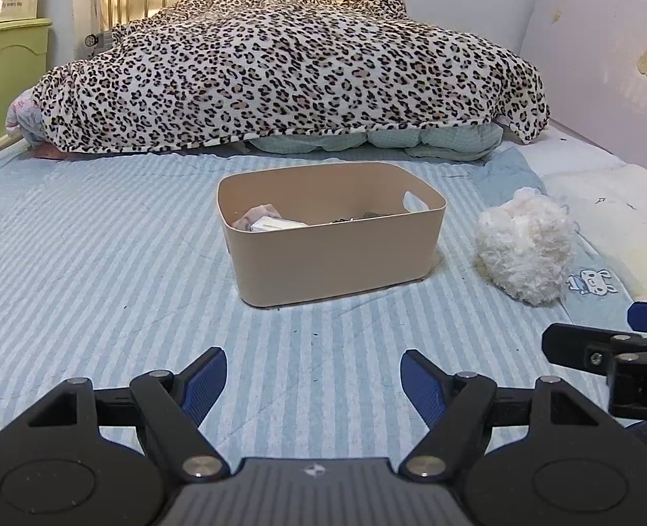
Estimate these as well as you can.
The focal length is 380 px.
In camera coordinates, the spot at pixel <215, 12> has a depth of 123.2 centimeters.
The range from the camera to the spot at pixel <379, 69> is 81.3 centimeters.
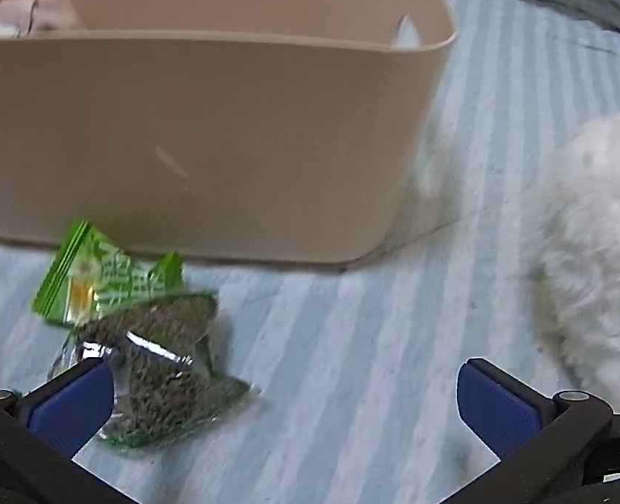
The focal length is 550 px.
In camera coordinates, the spot at pixel <368, 308> has a depth of 24.3 centimeters.
The range from the camera to the spot at pixel <481, 155> is 33.3 centimeters.
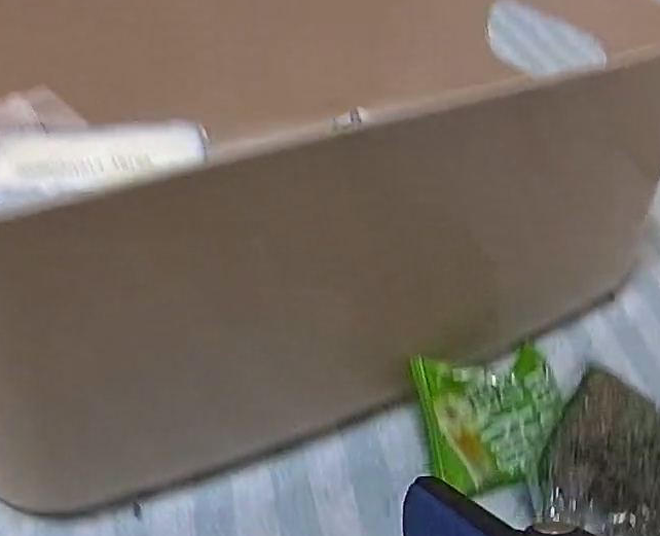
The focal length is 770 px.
In camera coordinates, the spot at pixel <288, 472> has a depth of 23.2 centimeters.
The range from the camera to the spot at pixel <260, 105> is 38.1 centimeters.
